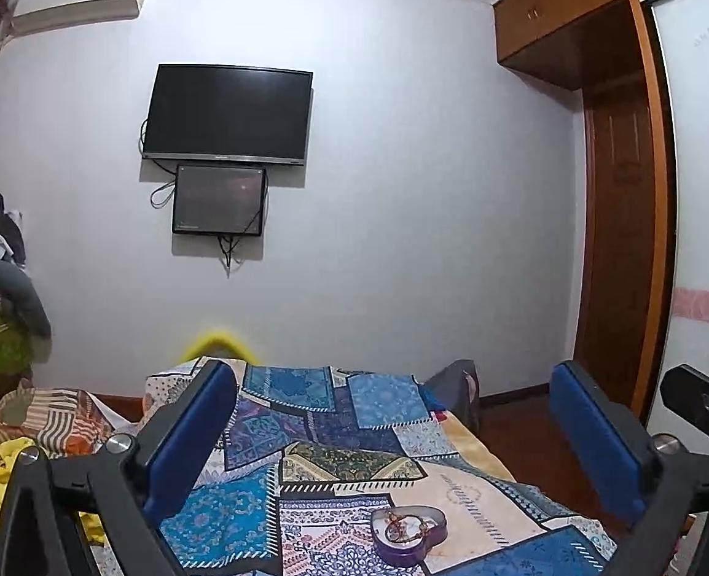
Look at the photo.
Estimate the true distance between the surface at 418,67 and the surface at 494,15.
0.75 metres
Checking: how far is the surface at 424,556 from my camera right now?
0.37 metres
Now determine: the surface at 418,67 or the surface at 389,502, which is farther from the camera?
The surface at 418,67
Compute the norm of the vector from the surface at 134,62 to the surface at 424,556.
1.98 metres
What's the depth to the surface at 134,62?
1.31 metres
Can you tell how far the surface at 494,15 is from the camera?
1.75 metres
